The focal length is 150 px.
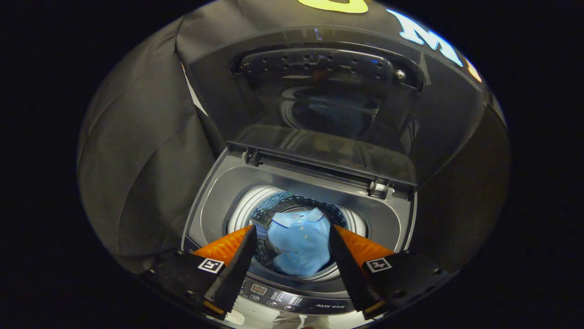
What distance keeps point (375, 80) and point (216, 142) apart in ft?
2.221

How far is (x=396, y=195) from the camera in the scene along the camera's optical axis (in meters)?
0.202

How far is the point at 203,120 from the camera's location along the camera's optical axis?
0.509 m

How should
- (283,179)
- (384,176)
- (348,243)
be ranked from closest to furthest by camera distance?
(348,243)
(384,176)
(283,179)

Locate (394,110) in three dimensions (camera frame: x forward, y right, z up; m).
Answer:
(0.123, 0.105, 0.073)

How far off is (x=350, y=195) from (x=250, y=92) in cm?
23.0

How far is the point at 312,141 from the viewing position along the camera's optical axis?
0.710ft

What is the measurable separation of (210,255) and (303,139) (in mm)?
201

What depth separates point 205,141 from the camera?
55.1 centimetres

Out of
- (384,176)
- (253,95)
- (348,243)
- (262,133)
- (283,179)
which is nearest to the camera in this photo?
(348,243)

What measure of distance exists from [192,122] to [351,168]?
23.49 inches

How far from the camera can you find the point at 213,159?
0.623 metres

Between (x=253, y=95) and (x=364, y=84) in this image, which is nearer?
(x=364, y=84)

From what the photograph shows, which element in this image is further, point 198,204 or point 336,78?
point 198,204

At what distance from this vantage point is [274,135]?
9.12 inches

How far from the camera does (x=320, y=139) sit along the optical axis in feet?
0.681

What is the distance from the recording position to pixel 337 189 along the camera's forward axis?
23.2 centimetres

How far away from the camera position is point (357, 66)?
9.6 cm

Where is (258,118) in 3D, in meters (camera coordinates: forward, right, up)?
(0.210, -0.057, 0.091)

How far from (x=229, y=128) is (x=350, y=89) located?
219mm

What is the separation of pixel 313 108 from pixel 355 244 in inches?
6.68

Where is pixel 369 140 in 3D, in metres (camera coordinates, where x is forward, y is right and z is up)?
(0.177, 0.097, 0.045)

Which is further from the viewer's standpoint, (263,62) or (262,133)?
(262,133)
